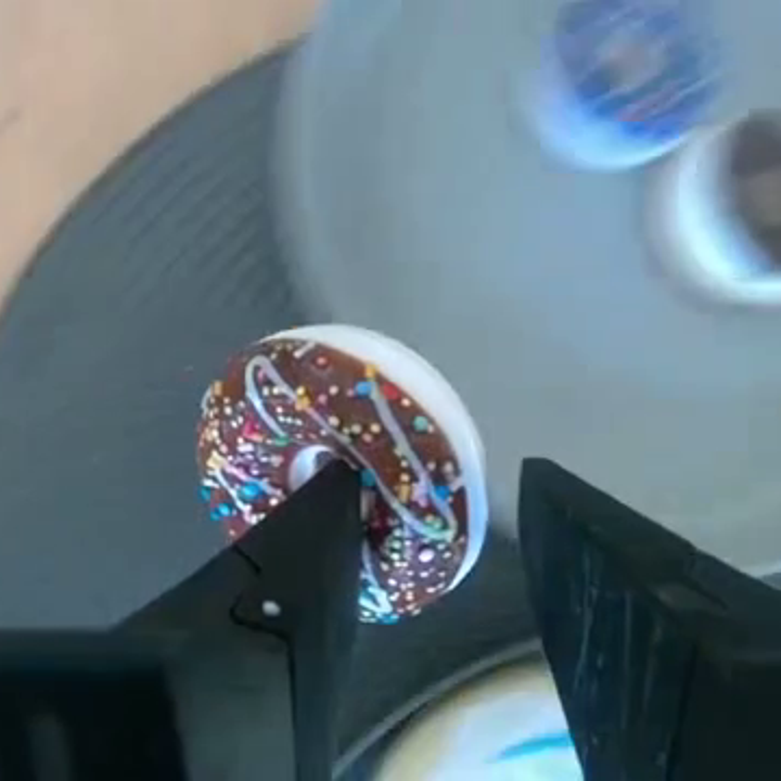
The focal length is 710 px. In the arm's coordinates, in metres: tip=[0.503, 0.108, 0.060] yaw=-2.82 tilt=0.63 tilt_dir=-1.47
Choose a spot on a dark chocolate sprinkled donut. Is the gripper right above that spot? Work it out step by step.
Dark chocolate sprinkled donut: pixel (404, 471)
Spot straight below the gripper: (436, 511)
Offset right in the picture ≈ -0.008 m
Offset up in the picture ≈ 0.005 m
Picture right, in the arm's axes = (cos(yaw), sin(yaw)) = (cos(-2.82), sin(-2.82)) = (-0.949, -0.316)
Picture up, in the arm's axes = (-sin(yaw), cos(yaw)) = (0.316, -0.949)
Move = offset right · picture right + offset up · picture up = -0.008 · (-0.949, -0.316) + 0.005 · (0.316, -0.949) = (0.009, -0.002) m
Goal = tip + move = (0.503, 0.108) + (0.009, -0.002) = (0.512, 0.106) m
Length of the move = √(0.009² + (-0.002)²) = 0.009 m
Lined up (within 0.02 m)? 0.009 < 0.02, so yes
